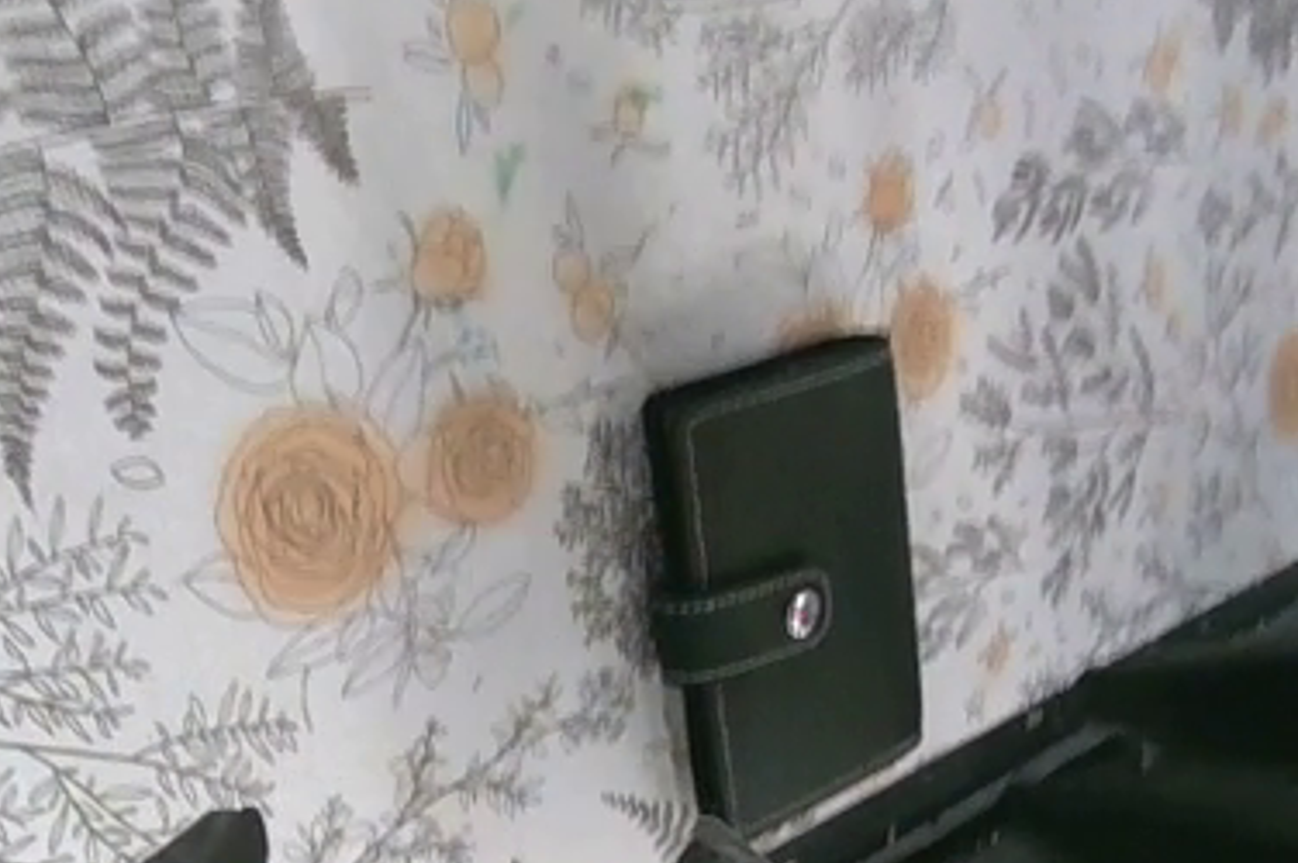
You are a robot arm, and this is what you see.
<question>I want to know how far the wallet is from the camera. Reply in plain English.</question>
<answer>The camera is 32.5 cm from the wallet.</answer>
<question>Tell me the actual length of the wallet. Reply in plain English.</question>
<answer>It's about 10.4 cm long.</answer>
